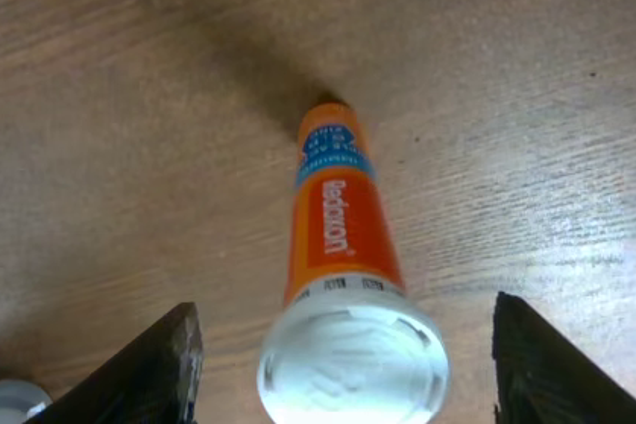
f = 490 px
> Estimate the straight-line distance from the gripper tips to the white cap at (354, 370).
around 0.011 m
